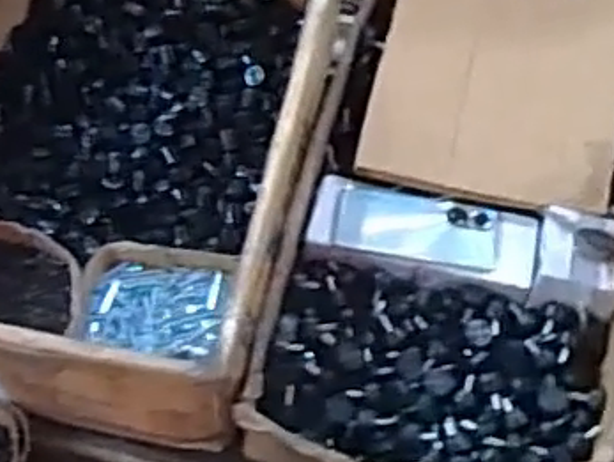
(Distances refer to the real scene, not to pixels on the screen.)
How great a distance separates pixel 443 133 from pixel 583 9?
7.76 inches

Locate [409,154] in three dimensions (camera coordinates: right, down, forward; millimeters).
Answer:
(106, -78, 1043)

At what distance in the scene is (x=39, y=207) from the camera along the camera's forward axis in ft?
3.421

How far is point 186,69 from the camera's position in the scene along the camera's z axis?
1.094 m

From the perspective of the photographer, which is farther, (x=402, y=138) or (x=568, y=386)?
(x=402, y=138)

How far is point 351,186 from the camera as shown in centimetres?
103.7

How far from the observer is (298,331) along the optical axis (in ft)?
3.232

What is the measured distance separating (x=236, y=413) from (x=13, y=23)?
50.0cm

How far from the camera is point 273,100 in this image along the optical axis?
1070 millimetres

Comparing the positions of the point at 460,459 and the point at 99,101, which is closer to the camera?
the point at 460,459

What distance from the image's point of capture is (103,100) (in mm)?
1094

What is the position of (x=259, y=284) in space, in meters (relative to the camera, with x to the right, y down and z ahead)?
(-0.042, 0.047, 0.904)

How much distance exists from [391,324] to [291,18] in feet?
1.244

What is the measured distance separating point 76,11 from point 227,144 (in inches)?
9.70

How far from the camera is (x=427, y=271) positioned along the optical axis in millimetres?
1001

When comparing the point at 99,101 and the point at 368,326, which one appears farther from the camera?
the point at 99,101

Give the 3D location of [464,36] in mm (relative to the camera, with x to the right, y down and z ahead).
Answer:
(167, -207, 1073)

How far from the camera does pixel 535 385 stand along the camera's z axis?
95.7 cm

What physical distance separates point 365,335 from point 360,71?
0.307 metres

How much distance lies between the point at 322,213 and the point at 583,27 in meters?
0.333

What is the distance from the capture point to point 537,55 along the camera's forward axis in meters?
1.049
